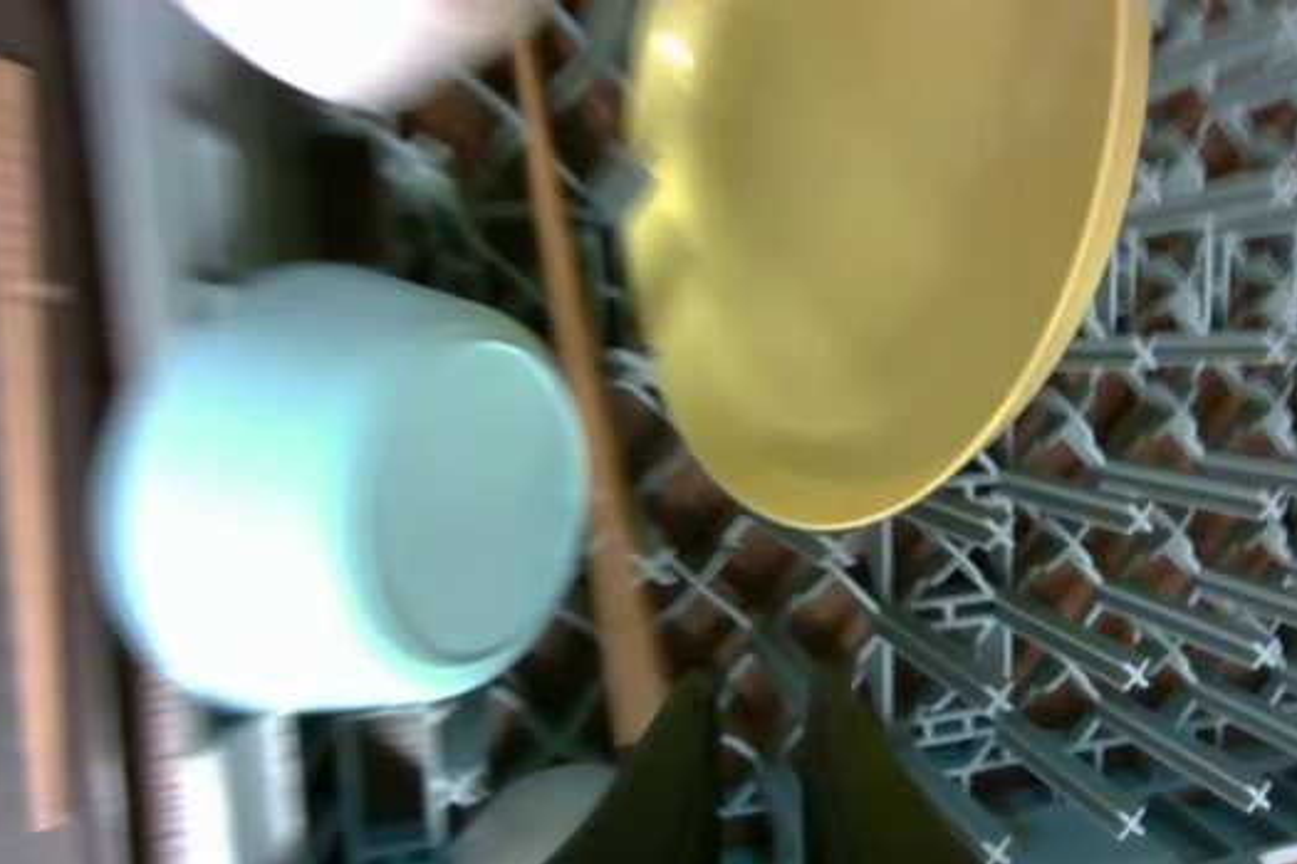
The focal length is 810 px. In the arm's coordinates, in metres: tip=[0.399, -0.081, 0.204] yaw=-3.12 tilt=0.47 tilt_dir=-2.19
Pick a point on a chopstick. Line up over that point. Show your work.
Chopstick: pixel (622, 610)
Spot straight below the gripper: (608, 538)
Offset right in the image: about 0.003 m
Offset up in the image: about -0.019 m
Image right, in the arm's axes = (cos(yaw), sin(yaw)) = (cos(-3.12), sin(-3.12)) = (-1.000, -0.022)
Image up, in the arm's axes = (-sin(yaw), cos(yaw)) = (0.022, -1.000)
Move = offset right * image right + offset up * image up = 0.003 * (-1.000, -0.022) + (-0.019) * (0.022, -1.000) = (-0.003, 0.019) m
Target = tip + move = (0.399, -0.081) + (-0.003, 0.019) = (0.396, -0.062) m
Length of the move = sqrt((-0.003)^2 + 0.019^2) = 0.019 m
Lined up before moving (within 0.02 m)? 0.019 < 0.02, so yes
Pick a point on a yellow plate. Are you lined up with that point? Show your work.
Yellow plate: pixel (887, 139)
Spot straight below the gripper: (608, 538)
Offset right in the image: about 0.061 m
Offset up in the image: about 0.102 m
Image right, in the arm's axes = (cos(yaw), sin(yaw)) = (cos(-3.12), sin(-3.12)) = (-1.000, -0.022)
Image up, in the arm's axes = (-sin(yaw), cos(yaw)) = (0.022, -1.000)
Move = offset right * image right + offset up * image up = 0.061 * (-1.000, -0.022) + 0.102 * (0.022, -1.000) = (-0.059, -0.103) m
Target = tip + move = (0.399, -0.081) + (-0.059, -0.103) = (0.340, -0.184) m
Length of the move = sqrt((-0.059)^2 + (-0.103)^2) = 0.119 m
Lined up (within 0.02 m)? 0.119 >= 0.02, so no
